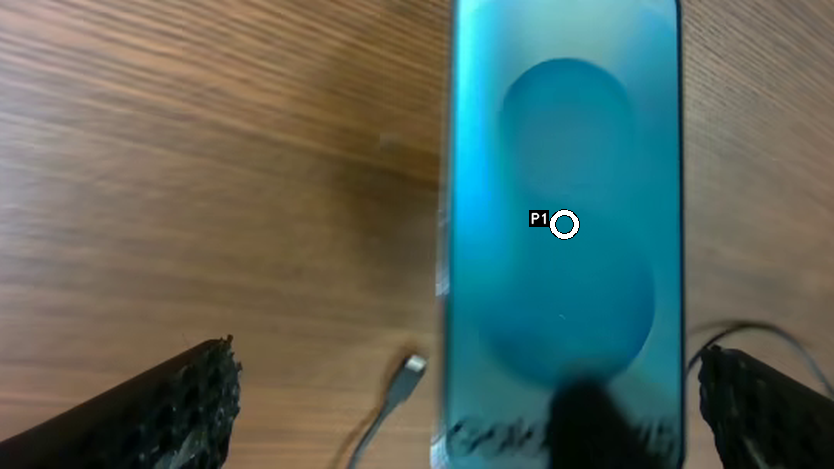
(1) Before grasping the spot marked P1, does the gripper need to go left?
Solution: No.
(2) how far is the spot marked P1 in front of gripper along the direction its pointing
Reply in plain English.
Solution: Looks like 1.7 inches.
